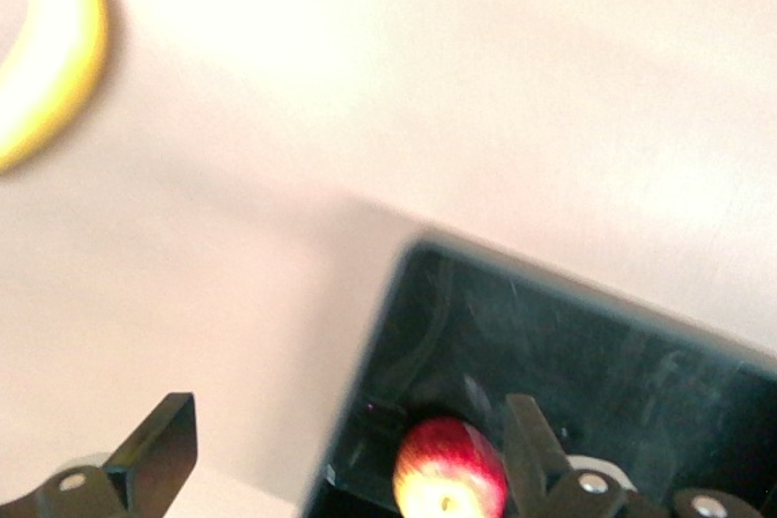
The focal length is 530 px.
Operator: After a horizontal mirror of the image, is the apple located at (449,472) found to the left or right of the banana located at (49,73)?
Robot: left
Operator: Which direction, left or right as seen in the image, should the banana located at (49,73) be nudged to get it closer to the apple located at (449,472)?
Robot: right
